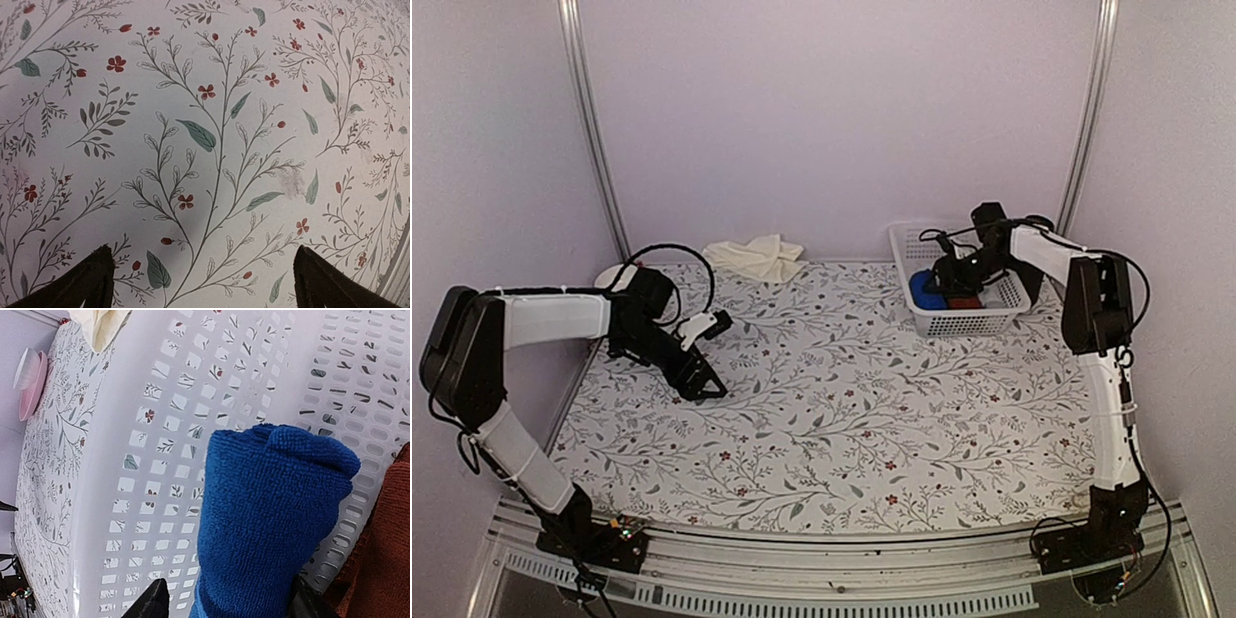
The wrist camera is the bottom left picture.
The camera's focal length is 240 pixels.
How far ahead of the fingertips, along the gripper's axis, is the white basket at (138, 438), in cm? 3.2 centimetres.
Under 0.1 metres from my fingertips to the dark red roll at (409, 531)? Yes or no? Yes.
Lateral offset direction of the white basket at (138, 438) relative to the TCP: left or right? Left.
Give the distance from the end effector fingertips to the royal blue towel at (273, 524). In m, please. 0.039 metres.
